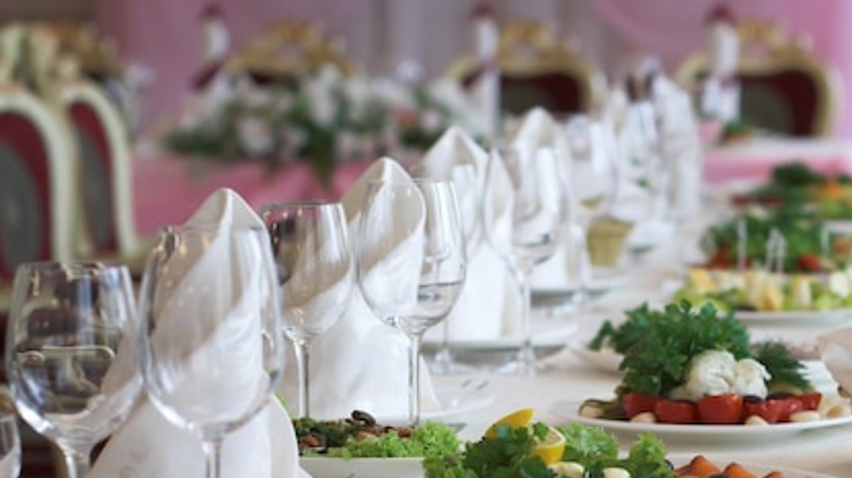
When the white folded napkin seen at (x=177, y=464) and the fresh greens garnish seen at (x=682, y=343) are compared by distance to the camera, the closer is the white folded napkin.
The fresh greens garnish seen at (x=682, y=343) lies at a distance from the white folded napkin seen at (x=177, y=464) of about 0.54 m.
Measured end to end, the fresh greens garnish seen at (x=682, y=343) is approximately 0.16 m.
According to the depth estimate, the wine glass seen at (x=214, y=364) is 1.83 m from the camera.
